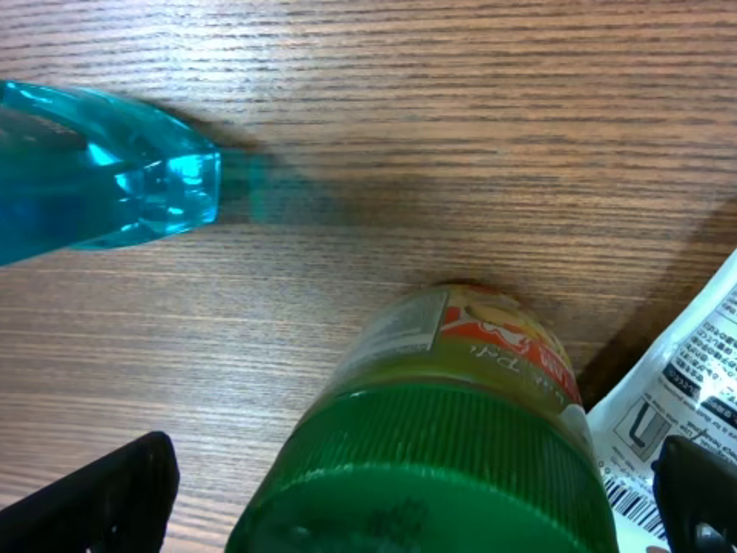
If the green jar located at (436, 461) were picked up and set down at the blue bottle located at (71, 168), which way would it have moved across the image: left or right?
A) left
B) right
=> A
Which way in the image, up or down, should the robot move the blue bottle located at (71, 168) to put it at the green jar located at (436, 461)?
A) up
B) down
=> B
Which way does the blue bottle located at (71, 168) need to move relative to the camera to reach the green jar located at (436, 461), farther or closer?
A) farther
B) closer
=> B
